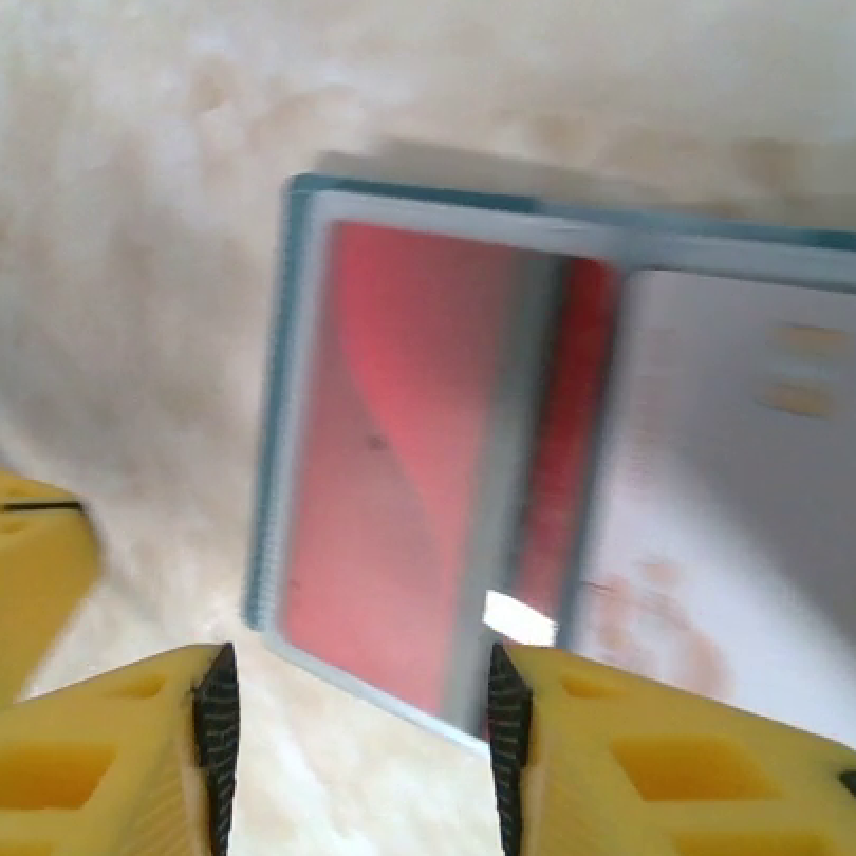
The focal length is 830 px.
From the fingertips, how far forward (along the gripper axis) is the red card at pixel x=392, y=444? (in mm) Number only. Answer: 62
Q: lateral offset of the red card at pixel x=392, y=444 from the end effector's fingertips. (in mm) Number only. Positive means right. Answer: 6
